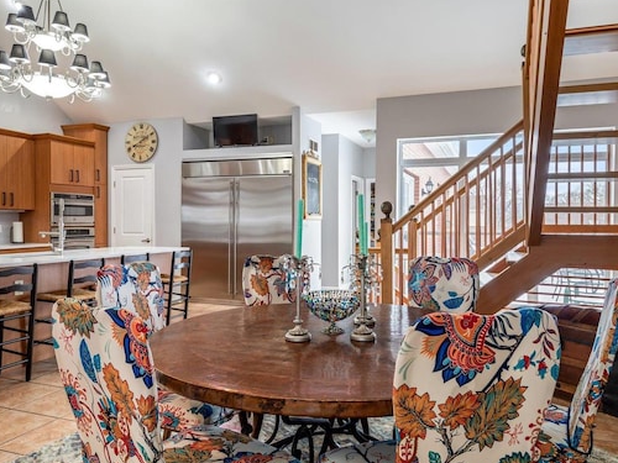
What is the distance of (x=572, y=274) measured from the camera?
15.9 feet

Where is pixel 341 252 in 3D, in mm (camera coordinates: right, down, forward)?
(592, 376, 8301)

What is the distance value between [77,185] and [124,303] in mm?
5363

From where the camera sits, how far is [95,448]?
3.92 ft

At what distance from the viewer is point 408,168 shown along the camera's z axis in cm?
601

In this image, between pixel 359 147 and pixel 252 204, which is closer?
pixel 252 204

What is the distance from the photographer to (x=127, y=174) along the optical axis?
716cm

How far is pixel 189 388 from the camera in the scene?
4.19ft

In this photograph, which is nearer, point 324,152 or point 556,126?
point 556,126

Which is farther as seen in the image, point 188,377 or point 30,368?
point 30,368

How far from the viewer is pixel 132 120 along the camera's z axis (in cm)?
710

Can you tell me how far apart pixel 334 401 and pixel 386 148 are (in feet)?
16.0

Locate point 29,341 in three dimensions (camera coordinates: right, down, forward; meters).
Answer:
(-2.08, 0.82, 3.51)

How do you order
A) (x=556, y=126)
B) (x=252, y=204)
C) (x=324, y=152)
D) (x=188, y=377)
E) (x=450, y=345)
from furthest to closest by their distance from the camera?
(x=324, y=152), (x=252, y=204), (x=556, y=126), (x=188, y=377), (x=450, y=345)

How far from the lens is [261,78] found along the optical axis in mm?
5803

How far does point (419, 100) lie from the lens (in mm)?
5596

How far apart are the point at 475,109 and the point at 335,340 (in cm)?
449

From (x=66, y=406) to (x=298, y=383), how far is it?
2.44m

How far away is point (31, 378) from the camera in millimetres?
3579

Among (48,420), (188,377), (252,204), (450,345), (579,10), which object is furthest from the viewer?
(252,204)

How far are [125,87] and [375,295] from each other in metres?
4.47

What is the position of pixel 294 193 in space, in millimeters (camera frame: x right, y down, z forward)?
(-192, -527, 6349)

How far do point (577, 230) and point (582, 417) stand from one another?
3342mm
